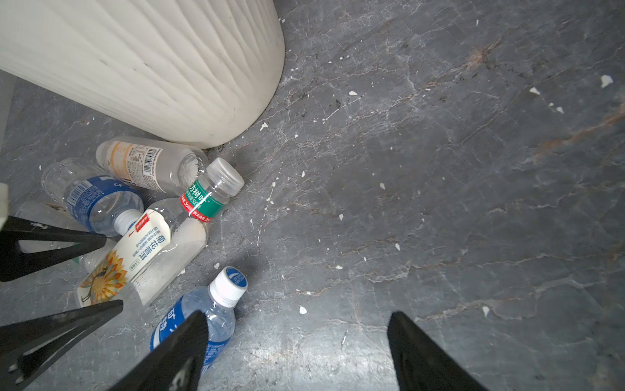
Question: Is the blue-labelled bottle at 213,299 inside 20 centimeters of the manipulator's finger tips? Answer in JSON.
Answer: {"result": true}

